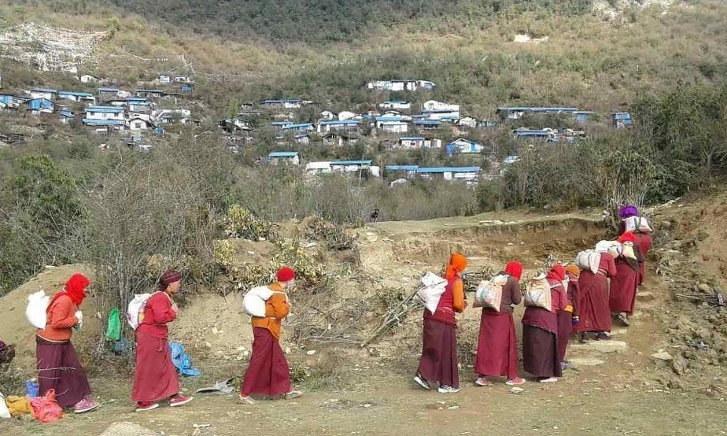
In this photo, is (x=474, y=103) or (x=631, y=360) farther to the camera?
(x=474, y=103)

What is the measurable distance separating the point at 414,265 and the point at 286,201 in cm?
597

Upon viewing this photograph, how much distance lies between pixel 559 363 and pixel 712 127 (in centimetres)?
889

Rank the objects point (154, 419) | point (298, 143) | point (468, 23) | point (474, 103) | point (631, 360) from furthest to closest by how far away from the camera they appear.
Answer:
point (468, 23)
point (474, 103)
point (298, 143)
point (631, 360)
point (154, 419)

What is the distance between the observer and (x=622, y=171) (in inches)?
495

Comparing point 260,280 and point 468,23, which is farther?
point 468,23

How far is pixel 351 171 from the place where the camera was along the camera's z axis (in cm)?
3032

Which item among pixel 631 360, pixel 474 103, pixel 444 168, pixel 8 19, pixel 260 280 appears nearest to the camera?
pixel 631 360

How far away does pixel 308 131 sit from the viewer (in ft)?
150

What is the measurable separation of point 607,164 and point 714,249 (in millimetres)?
3906

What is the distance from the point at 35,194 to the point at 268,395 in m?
11.5

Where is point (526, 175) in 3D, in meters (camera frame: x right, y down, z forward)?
(4.68, -1.23, 17.20)

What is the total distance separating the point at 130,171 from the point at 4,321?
3.18 m

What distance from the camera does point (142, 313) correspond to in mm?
6046

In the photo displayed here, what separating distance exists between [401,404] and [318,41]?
256ft

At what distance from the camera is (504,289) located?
6618 mm

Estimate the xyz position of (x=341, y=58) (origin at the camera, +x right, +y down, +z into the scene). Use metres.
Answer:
(-2.54, -18.73, 70.57)

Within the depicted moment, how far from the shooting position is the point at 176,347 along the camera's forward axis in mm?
7800

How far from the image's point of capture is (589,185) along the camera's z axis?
1466 centimetres

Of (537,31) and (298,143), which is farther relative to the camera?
(537,31)

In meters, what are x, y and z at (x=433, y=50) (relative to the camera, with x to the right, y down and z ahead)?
(7.59, -18.02, 64.63)

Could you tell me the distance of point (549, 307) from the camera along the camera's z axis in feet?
22.2

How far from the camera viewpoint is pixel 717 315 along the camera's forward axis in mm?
8076
